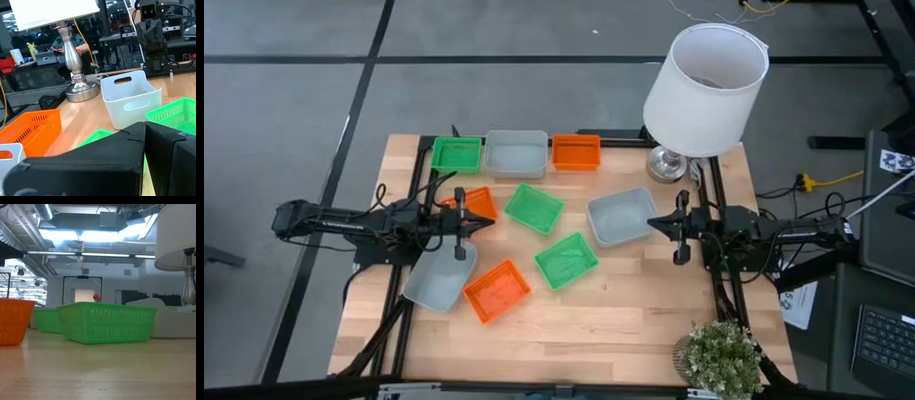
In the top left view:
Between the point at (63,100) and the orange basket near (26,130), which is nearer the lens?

the orange basket near (26,130)

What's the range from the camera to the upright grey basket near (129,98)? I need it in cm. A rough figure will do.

approx. 37 centimetres

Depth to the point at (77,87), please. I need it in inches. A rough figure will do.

approx. 27 inches

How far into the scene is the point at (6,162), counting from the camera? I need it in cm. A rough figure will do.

approx. 37 centimetres

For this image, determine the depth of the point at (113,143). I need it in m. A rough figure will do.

approx. 0.06 metres

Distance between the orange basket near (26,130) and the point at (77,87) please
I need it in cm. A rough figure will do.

approx. 24 centimetres

